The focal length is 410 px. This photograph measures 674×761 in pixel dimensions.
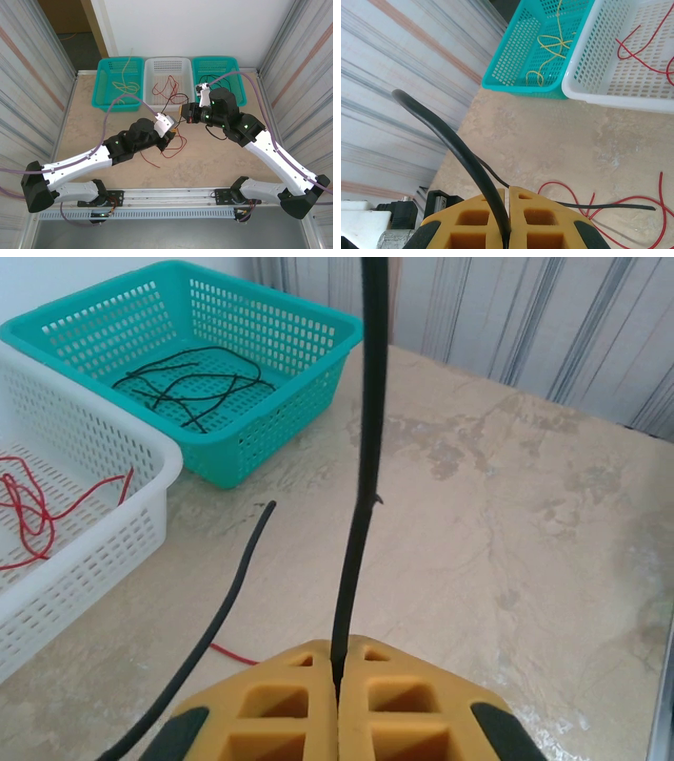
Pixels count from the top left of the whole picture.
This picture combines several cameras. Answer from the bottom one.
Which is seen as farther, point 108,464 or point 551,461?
point 551,461

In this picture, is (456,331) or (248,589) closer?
(248,589)

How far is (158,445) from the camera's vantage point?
0.332m

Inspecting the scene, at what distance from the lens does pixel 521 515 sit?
0.424m

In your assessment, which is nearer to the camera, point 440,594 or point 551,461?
point 440,594

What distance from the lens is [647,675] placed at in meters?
0.320

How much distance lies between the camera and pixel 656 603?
360mm

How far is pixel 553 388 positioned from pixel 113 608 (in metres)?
0.635

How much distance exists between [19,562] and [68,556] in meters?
0.161

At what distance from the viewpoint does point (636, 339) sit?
0.510 metres

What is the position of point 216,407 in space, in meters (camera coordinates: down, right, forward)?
(-0.128, -0.149, 0.526)

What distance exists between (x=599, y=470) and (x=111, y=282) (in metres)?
0.651

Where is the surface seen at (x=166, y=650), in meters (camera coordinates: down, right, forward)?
(0.117, -0.135, 0.331)

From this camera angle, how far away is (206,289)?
570 millimetres

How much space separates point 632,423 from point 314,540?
49.5 centimetres

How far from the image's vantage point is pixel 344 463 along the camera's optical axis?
0.469m

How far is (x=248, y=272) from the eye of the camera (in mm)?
801
